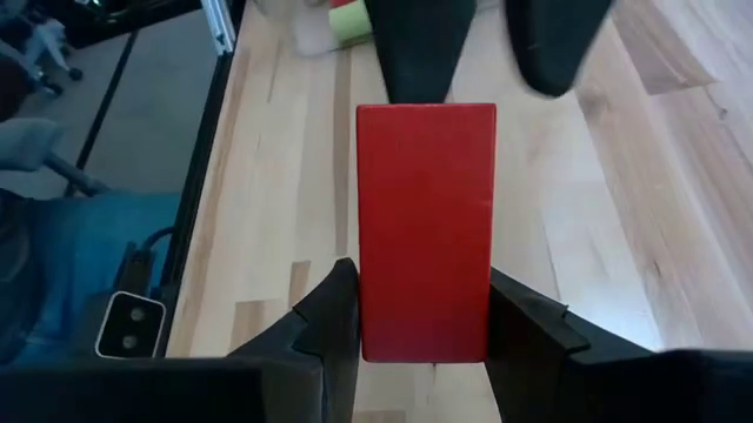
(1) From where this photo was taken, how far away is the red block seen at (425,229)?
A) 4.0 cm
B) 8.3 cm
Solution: B
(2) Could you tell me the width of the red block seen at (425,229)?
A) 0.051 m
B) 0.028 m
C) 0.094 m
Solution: B
